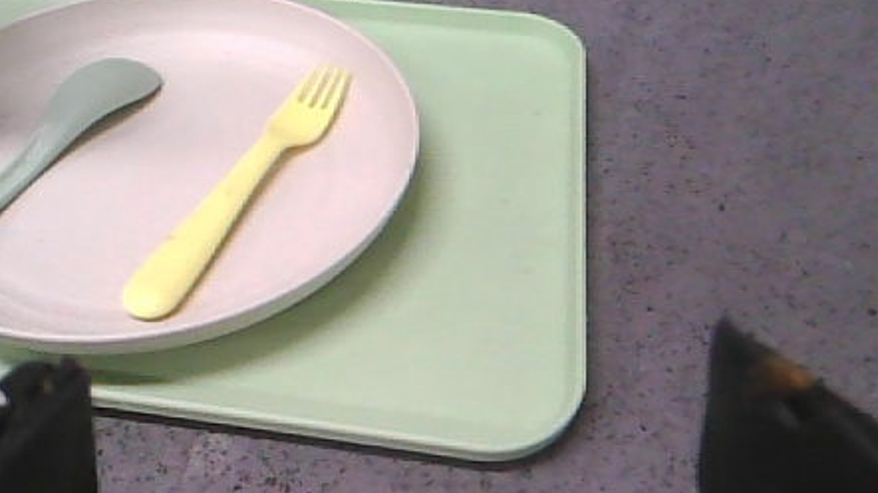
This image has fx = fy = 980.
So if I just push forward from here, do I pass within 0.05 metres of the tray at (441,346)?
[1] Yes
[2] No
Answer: [2]
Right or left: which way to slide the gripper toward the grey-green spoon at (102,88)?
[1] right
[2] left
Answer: [2]
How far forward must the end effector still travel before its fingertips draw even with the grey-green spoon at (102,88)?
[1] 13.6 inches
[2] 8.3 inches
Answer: [1]
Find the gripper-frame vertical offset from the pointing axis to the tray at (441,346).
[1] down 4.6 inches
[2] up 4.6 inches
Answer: [1]
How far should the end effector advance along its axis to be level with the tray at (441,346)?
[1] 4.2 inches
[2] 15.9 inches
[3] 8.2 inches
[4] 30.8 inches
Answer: [3]
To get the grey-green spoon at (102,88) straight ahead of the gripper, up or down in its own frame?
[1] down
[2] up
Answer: [1]
